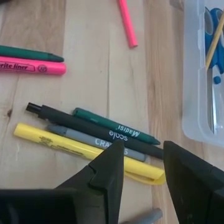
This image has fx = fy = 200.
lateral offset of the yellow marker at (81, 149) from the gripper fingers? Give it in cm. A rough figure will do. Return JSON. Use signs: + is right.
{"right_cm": -4}
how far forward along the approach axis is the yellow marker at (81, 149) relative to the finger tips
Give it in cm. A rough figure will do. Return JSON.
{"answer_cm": 4}
